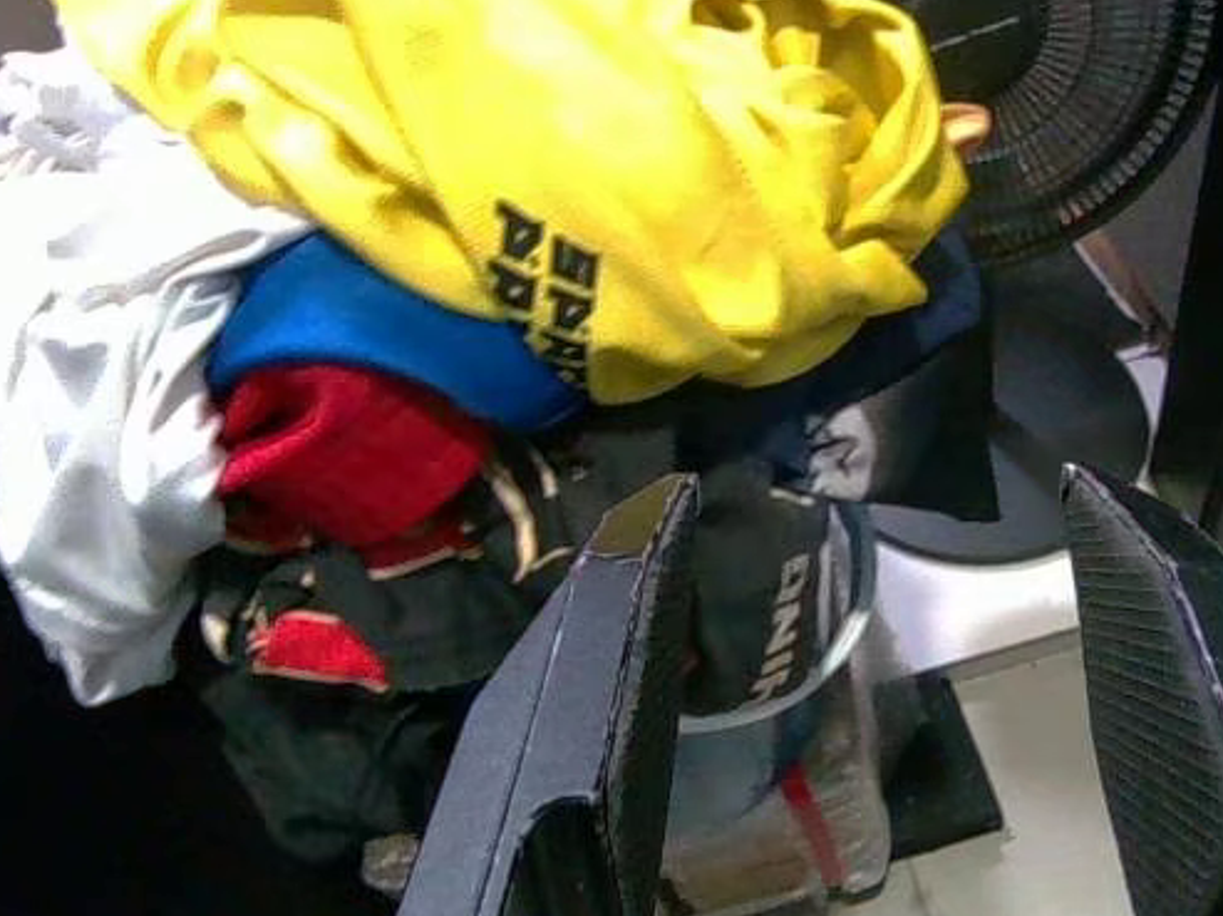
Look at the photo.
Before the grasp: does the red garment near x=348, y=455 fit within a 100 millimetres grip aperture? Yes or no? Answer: Yes
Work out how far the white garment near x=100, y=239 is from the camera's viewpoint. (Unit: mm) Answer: 310 millimetres
